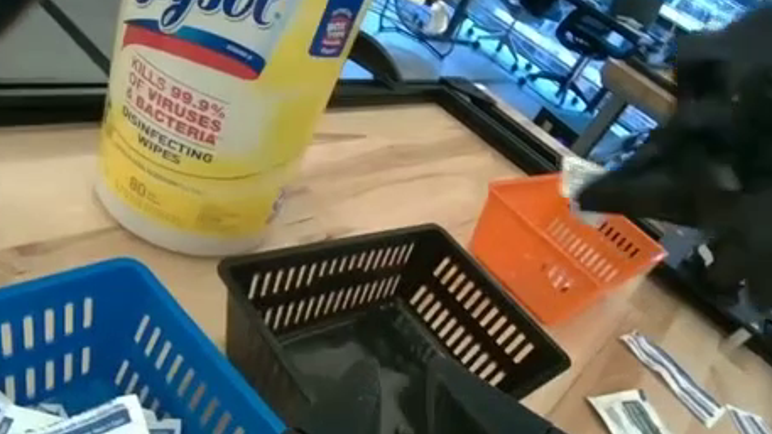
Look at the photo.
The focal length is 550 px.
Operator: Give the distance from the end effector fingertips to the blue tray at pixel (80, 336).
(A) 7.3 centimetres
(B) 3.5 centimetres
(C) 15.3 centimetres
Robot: C
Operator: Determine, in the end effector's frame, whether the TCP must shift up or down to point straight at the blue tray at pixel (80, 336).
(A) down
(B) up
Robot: A
